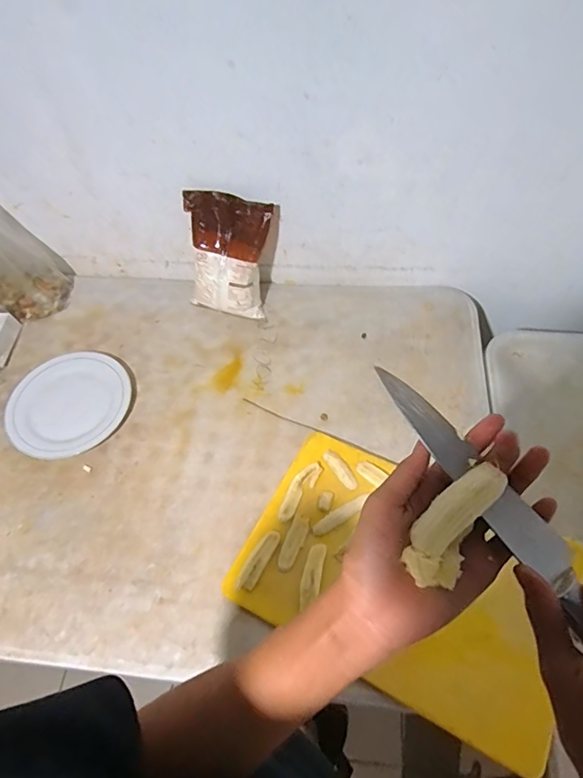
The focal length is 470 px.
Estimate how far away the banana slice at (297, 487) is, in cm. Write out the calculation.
Endpoints: (317, 462), (278, 520)
Physical size ≈ 11.3 cm
Size in pixels = sqrt((317 - 278)^2 + (520 - 462)^2) = 70 px
Depth = focal length * physical size / size in pixels = 470 * 11.3 / 70 = 75.9 cm
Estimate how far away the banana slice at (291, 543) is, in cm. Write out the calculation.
Endpoints: (305, 518), (280, 571)
Physical size ≈ 8.9 cm
Size in pixels = sqrt((305 - 280)^2 + (571 - 518)^2) = 59 px
Depth = focal length * physical size / size in pixels = 470 * 8.9 / 59 = 70.9 cm
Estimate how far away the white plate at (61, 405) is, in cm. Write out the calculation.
Endpoints: (5, 405), (131, 405)
Physical size ≈ 23.5 cm
Size in pixels = 131 - 5 = 126 px
Depth = focal length * physical size / size in pixels = 470 * 23.5 / 126 = 87.7 cm
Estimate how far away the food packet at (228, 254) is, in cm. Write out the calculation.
Endpoints: (228, 193), (228, 313)
Physical size ≈ 23.9 cm
Size in pixels = 313 - 193 = 120 px
Depth = focal length * physical size / size in pixels = 470 * 23.9 / 120 = 93.6 cm
